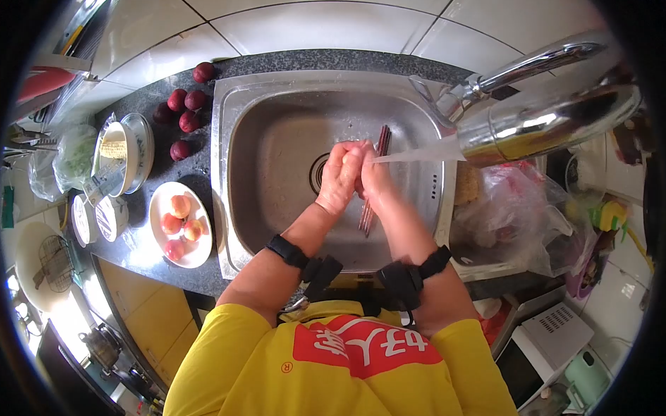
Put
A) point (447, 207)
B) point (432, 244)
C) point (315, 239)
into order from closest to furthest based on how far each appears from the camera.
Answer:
point (432, 244) → point (315, 239) → point (447, 207)

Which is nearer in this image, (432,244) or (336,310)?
(432,244)

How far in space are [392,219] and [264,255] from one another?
0.614ft

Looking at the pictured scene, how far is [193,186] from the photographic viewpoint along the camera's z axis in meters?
0.357

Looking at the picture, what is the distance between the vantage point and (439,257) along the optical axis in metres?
0.266

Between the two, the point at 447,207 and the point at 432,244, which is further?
the point at 447,207

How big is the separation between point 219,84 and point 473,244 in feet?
2.208

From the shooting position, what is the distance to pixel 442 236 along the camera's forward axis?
14.41 inches

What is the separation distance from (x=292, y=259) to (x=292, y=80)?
11.22 inches

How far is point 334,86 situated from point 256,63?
0.151 metres

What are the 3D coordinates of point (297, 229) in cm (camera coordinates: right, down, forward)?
(-5.2, 3.1, 31.8)

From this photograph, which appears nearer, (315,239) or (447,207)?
(315,239)

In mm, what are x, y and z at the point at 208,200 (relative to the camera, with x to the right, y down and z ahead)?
(-234, -14, 361)

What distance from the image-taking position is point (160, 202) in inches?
13.34

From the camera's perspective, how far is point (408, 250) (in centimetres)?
27.8

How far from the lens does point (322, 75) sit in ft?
1.022

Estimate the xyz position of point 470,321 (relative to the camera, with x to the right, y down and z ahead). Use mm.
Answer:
(175, 145, 208)

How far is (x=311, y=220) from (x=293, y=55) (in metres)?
0.287

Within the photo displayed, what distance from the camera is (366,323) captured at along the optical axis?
0.833 feet

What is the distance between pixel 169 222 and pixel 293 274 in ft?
0.874

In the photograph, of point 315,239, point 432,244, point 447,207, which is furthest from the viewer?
point 447,207

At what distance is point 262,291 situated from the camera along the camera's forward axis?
0.265m

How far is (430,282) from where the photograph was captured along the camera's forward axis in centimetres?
26.0
